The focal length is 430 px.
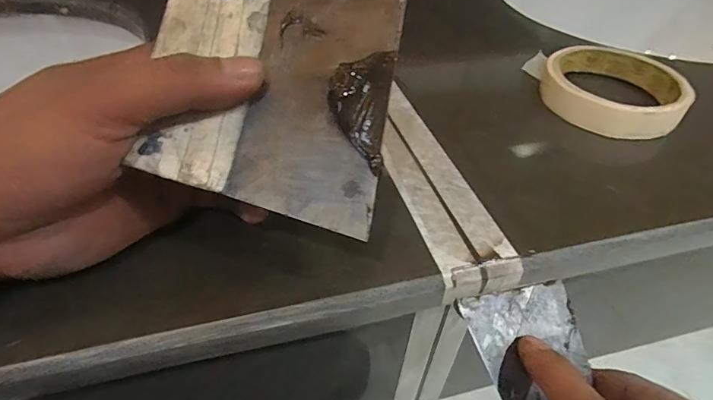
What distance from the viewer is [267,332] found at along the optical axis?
0.179 metres

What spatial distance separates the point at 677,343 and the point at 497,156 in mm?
822

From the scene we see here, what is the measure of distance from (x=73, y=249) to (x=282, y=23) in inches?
5.01

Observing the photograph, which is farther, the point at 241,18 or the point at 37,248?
the point at 241,18

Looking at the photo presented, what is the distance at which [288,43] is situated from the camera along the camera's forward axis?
7.08 inches

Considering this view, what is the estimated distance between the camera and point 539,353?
7.17 inches

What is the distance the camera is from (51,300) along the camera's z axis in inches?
7.14

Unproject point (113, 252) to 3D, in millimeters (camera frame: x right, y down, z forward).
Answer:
(-110, 24, 188)

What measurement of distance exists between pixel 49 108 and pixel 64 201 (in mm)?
36

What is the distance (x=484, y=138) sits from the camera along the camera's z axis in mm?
616

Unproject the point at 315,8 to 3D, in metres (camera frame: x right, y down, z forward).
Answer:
(-0.018, -0.080, 0.184)

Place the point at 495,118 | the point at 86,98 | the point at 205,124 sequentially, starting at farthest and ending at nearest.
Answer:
1. the point at 495,118
2. the point at 205,124
3. the point at 86,98

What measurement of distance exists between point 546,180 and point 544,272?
18.22 inches

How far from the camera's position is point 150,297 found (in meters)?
0.201

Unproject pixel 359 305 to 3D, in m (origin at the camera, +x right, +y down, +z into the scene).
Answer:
(0.001, 0.047, 0.188)

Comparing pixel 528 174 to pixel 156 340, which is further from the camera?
pixel 528 174

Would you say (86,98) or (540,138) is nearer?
(86,98)

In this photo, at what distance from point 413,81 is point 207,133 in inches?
18.80

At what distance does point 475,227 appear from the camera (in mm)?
218

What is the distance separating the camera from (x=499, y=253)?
20.6cm

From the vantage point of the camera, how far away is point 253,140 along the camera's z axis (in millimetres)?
166

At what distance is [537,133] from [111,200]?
572 millimetres

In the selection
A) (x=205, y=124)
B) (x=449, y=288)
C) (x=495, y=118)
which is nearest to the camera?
(x=205, y=124)
